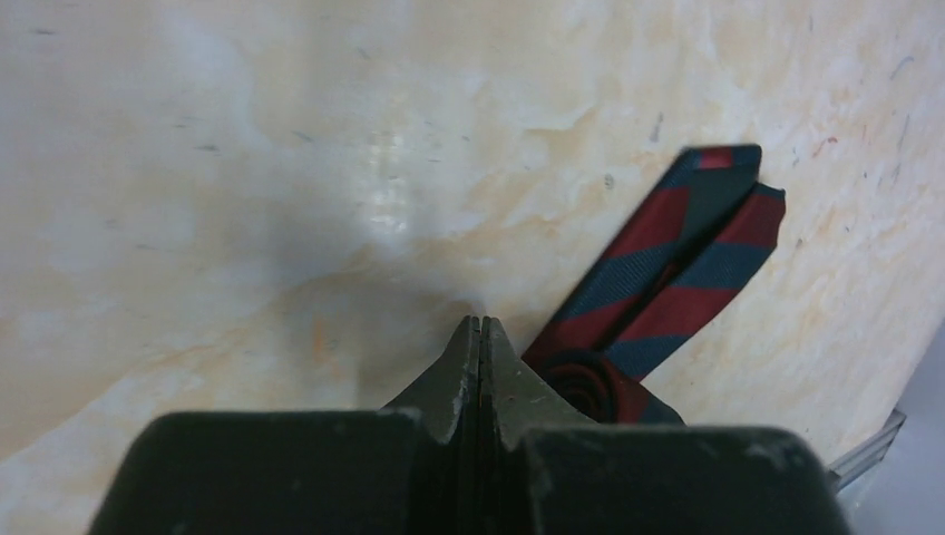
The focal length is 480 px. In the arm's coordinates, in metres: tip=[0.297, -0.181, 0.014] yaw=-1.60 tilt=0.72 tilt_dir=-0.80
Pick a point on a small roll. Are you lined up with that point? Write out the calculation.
Small roll: pixel (588, 385)
Where the gripper would land if lowered straight down: (472, 323)
Gap right in the picture: about 0.038 m
Gap up in the picture: about -0.028 m
Picture right, in the arm's axes = (cos(yaw), sin(yaw)) = (cos(-1.60), sin(-1.60)) = (-0.029, -1.000)
Picture up, in the arm's axes = (-sin(yaw), cos(yaw)) = (1.000, -0.029)
Move = gap right * picture right + gap up * picture up = 0.038 * (-0.029, -1.000) + (-0.028) * (1.000, -0.029) = (-0.029, -0.037) m
New position = tip + move = (0.297, -0.181) + (-0.029, -0.037) = (0.268, -0.218) m
Distance to move = sqrt((-0.029)^2 + (-0.037)^2) = 0.047 m
Lined up (within 0.02 m)? 0.047 >= 0.02, so no
